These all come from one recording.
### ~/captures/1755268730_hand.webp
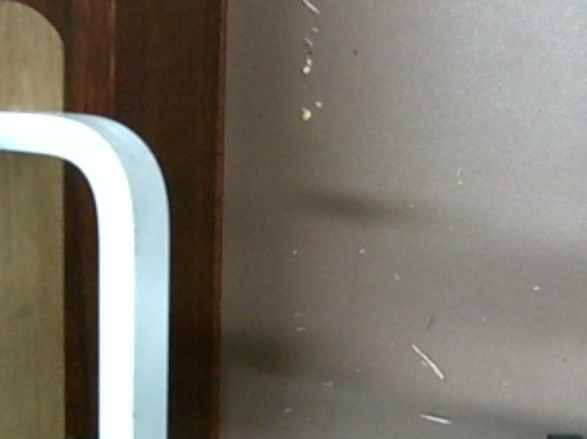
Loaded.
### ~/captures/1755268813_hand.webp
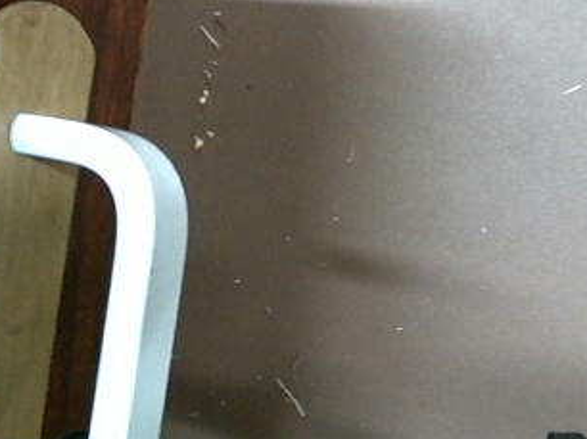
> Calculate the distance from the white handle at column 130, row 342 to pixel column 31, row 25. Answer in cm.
6.8
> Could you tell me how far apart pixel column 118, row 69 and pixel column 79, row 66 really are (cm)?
1.7
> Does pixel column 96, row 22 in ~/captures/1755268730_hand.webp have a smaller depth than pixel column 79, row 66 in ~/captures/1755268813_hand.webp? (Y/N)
N.
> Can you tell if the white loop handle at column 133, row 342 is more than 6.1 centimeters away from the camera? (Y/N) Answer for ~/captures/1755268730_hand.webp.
Y.
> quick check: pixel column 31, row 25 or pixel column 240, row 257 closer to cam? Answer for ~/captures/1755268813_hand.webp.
pixel column 31, row 25
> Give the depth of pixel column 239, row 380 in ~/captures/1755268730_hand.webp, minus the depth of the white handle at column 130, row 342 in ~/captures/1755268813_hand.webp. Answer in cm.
17.9
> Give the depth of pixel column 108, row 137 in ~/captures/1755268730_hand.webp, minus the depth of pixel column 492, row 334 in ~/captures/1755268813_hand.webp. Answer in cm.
-11.0
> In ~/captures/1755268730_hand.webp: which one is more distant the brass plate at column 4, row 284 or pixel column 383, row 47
pixel column 383, row 47
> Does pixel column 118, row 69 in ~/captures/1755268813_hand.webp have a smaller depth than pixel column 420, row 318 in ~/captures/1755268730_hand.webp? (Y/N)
Y.
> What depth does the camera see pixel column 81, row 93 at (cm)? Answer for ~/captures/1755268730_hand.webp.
19.0
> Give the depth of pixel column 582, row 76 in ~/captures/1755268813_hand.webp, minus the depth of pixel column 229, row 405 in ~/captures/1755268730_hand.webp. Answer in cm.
-8.2
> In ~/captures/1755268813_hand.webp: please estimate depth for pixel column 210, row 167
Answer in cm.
29.6
